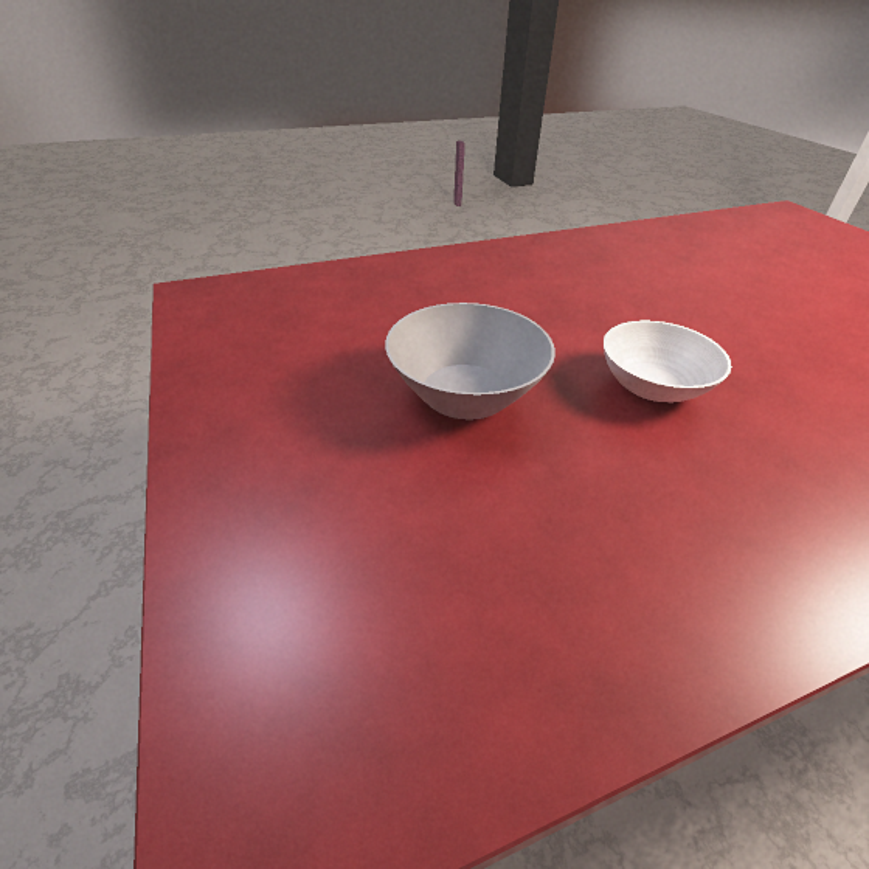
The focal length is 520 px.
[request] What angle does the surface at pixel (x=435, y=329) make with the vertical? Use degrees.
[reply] 31 deg
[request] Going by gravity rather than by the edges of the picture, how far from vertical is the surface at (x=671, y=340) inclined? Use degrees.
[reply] 28 deg
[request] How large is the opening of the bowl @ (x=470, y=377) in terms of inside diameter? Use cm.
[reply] 17 cm
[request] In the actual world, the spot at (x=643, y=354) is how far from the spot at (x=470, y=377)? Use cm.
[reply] 21 cm
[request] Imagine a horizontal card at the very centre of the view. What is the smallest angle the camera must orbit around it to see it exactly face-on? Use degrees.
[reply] 48 deg
